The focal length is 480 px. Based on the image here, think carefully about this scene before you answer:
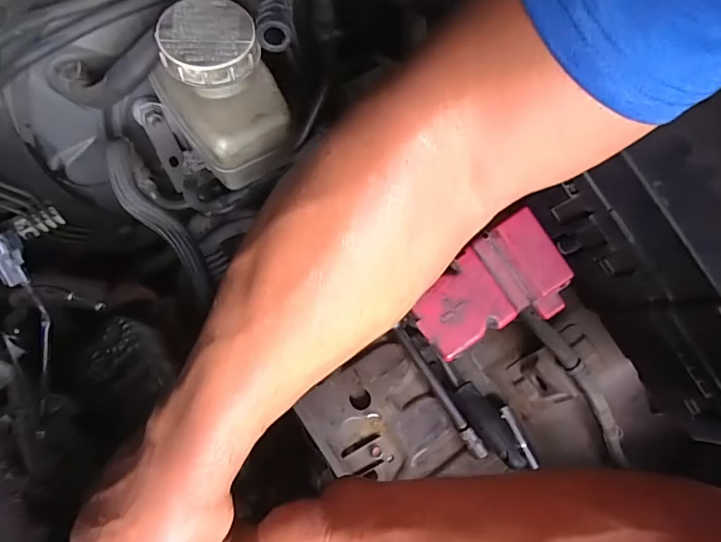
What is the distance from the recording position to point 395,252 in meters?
0.23

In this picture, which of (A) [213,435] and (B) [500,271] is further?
(B) [500,271]

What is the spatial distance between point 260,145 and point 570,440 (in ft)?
1.27

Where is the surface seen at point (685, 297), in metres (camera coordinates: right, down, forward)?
(0.203, 0.016, 0.299)

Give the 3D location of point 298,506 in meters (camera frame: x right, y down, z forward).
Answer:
(-0.040, 0.153, 0.314)

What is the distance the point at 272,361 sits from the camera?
0.801 feet

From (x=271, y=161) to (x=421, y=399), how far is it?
0.28 m

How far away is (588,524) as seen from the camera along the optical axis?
244 millimetres

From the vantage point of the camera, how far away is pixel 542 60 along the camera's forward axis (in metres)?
0.18

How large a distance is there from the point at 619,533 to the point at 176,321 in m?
0.50

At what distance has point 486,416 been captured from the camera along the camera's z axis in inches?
17.72

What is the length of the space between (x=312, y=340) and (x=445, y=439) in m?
0.28

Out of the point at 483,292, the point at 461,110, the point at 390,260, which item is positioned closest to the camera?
the point at 461,110

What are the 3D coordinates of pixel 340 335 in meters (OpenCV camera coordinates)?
(-0.010, 0.032, 0.243)

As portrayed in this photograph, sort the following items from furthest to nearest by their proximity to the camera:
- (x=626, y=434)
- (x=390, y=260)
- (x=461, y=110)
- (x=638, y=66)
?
(x=626, y=434) → (x=390, y=260) → (x=461, y=110) → (x=638, y=66)

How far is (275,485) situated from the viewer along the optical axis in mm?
487

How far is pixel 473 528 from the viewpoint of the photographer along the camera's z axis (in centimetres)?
26.5

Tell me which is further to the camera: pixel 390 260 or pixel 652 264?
pixel 652 264

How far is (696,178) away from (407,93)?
201 millimetres

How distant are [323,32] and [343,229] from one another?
263 mm

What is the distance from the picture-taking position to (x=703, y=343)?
0.30 m

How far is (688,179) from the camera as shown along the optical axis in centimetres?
28.6

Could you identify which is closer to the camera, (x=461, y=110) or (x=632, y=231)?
(x=461, y=110)
